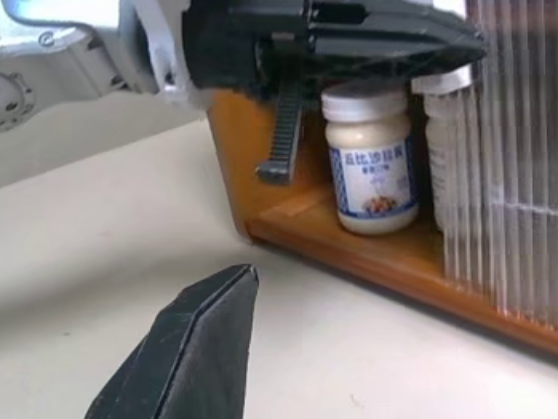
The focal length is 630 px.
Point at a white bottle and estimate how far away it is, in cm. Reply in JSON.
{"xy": [365, 112], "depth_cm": 37.7}
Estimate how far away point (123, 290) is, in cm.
40.5
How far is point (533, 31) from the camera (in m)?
0.255
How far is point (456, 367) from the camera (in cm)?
30.1
